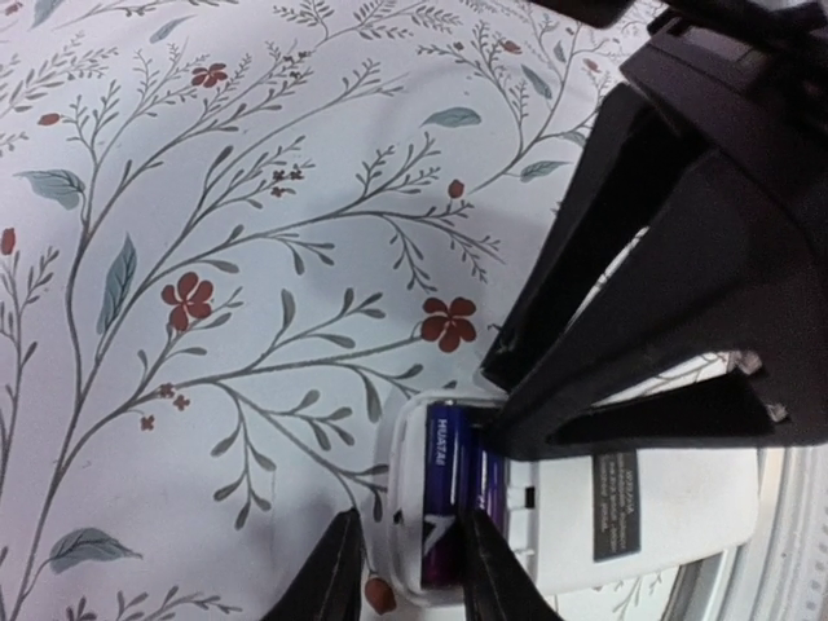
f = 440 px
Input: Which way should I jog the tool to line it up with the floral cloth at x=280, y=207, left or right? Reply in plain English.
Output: To grasp the floral cloth at x=280, y=207, the jaws have to slide left.
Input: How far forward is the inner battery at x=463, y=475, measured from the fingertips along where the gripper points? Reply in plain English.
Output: The forward offset of the inner battery at x=463, y=475 from the gripper's fingertips along the gripper's pointing direction is 7 mm.
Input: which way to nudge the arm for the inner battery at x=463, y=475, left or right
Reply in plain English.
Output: The lateral correction needed for the inner battery at x=463, y=475 is to the right.
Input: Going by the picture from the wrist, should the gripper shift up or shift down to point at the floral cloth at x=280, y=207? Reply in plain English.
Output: For the fingers to point right at the floral cloth at x=280, y=207, the wrist-cam view says move up.
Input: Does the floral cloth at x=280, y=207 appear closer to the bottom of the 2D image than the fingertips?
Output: No.
